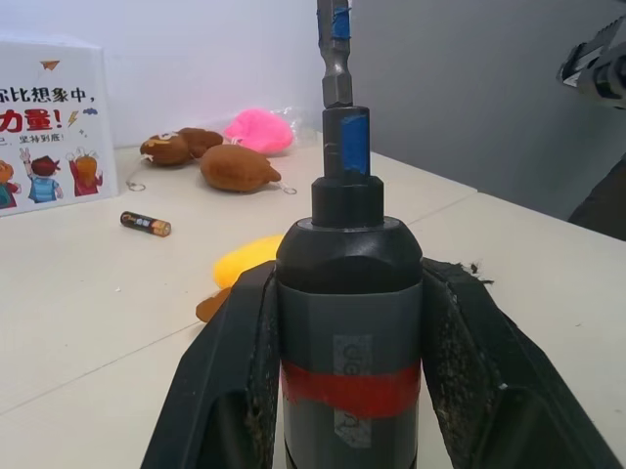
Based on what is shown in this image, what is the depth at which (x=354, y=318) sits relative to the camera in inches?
3.08

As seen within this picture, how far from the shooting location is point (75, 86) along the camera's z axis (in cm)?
36.4

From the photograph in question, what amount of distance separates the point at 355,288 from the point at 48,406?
20.4 cm

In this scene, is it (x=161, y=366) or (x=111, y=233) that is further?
(x=111, y=233)

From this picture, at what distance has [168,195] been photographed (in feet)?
1.470

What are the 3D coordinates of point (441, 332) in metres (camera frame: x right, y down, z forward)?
(0.026, 0.020, 0.077)

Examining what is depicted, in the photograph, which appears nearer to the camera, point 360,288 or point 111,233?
point 360,288

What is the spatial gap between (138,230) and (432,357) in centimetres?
34.8

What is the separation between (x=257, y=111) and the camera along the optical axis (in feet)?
2.033

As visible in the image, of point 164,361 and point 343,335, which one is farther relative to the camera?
point 164,361

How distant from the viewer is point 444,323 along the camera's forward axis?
7.5 cm

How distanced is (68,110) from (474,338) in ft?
1.387

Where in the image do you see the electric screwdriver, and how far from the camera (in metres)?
(347, 322), 0.079 metres

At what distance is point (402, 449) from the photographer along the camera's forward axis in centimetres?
8.7

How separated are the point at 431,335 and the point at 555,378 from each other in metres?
0.024

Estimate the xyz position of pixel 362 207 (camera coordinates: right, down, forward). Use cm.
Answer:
(1.1, -0.6, 8.4)

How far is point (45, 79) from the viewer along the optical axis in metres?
0.346

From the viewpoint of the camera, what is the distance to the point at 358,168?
8.6cm
